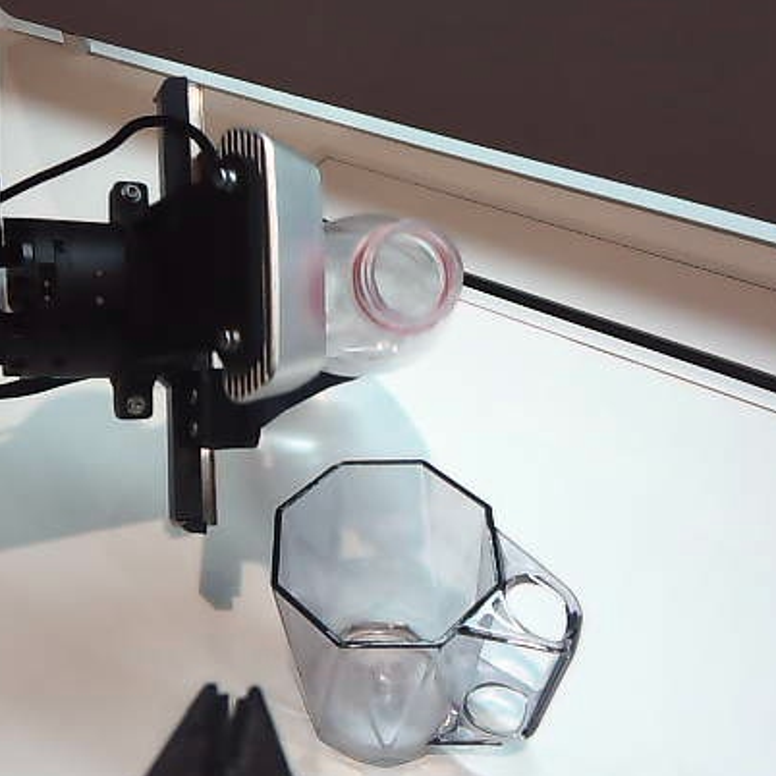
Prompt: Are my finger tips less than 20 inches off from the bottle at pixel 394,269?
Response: Yes

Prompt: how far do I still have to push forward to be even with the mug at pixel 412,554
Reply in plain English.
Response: Along where the gripper points, the separation between its tips and the mug at pixel 412,554 is 201 millimeters.

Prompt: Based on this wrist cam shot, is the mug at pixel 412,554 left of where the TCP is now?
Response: No

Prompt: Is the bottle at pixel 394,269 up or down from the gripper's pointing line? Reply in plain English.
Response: In the gripper's own frame, the vertical direction toward the bottle at pixel 394,269 is down.

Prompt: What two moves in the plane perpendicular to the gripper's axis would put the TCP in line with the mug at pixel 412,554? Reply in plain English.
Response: The in-plane displacement from the gripper axis to the mug at pixel 412,554 amounts to 42 millimeters right and 159 millimeters down.

